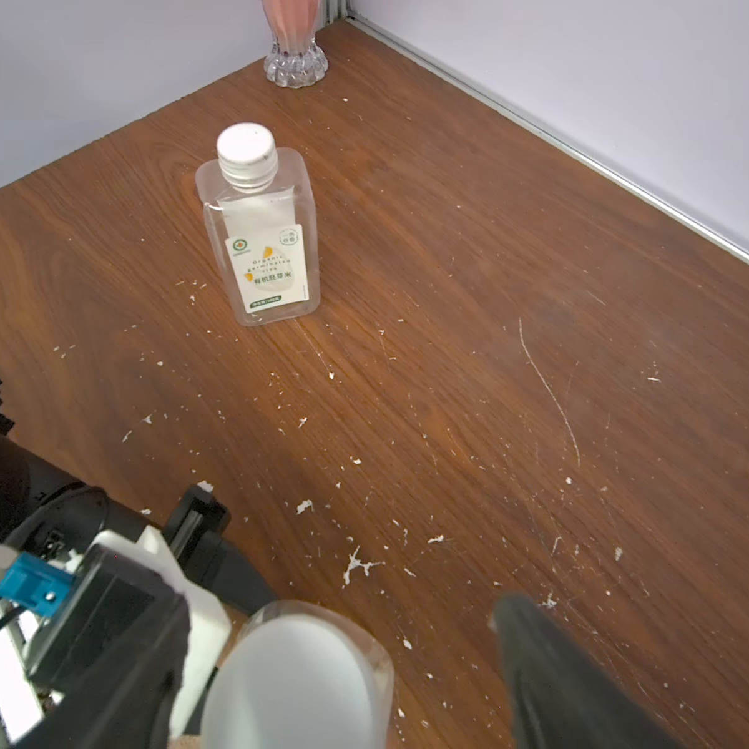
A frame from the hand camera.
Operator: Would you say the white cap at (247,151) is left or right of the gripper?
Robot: Left
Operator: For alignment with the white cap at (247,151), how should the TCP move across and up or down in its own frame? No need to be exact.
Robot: Left by 5 cm; up by 9 cm
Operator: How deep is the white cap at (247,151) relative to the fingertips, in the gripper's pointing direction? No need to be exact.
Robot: 26 cm
